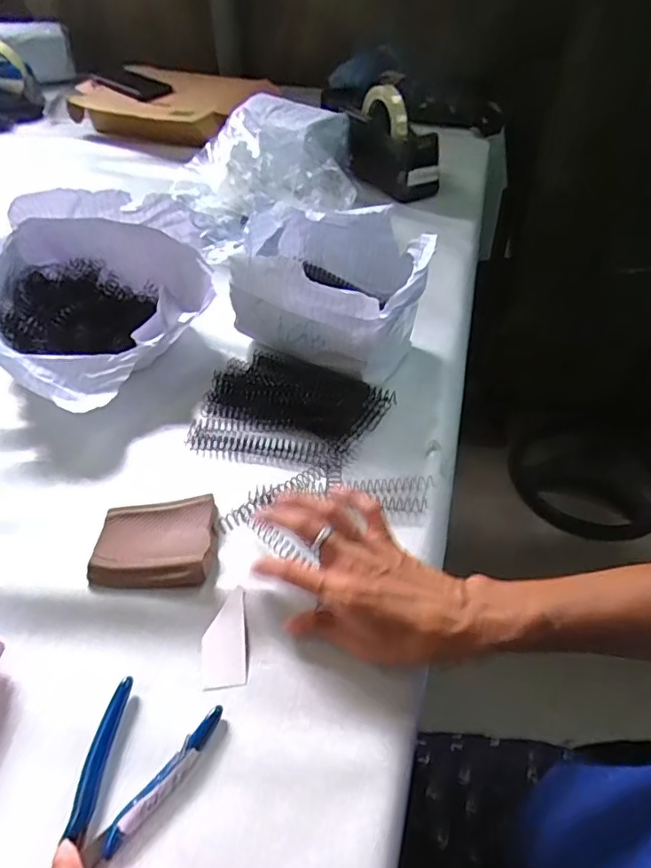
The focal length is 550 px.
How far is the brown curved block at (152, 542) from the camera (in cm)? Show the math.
Edge pixels: (96, 542), (215, 542)
Physical span parallel to the image plane: about 9.4 cm
Apparent span = 215 - 96 = 119 px
Depth = focal length * physical span / apparent span = 550 * 9.4 / 119 = 43.4 cm
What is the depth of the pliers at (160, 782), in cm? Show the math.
Edge pixels: (60, 848), (221, 707)
Physical span parallel to the image plane: about 12.8 cm
Apparent span = sqrt((221 - 60)^2 + (848 - 707)^2) = 214 px
Depth = focal length * physical span / apparent span = 550 * 12.8 / 214 = 32.9 cm
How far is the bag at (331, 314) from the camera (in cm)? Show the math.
Edge pixels: (229, 286), (426, 286)
Physical span parallel to the image plane: about 21.0 cm
Apparent span = 426 - 229 = 197 px
Depth = focal length * physical span / apparent span = 550 * 21.0 / 197 = 58.6 cm
